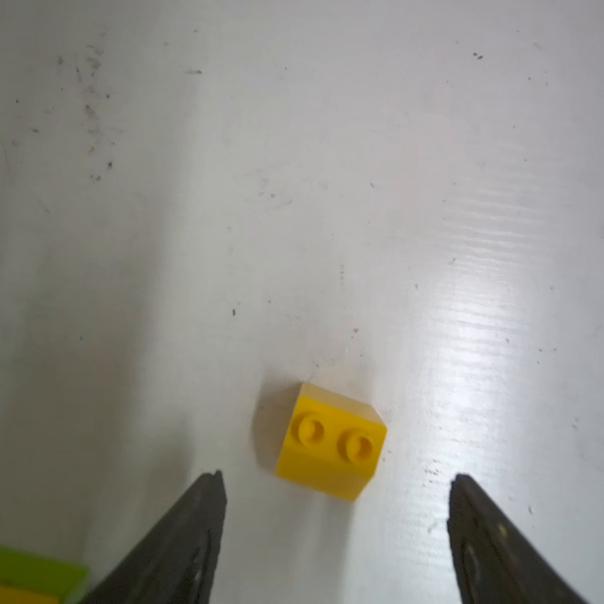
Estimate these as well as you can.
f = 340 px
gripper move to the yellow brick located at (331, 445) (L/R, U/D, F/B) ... Left by 0.2 cm, up by 0.2 cm and forward by 1.3 cm
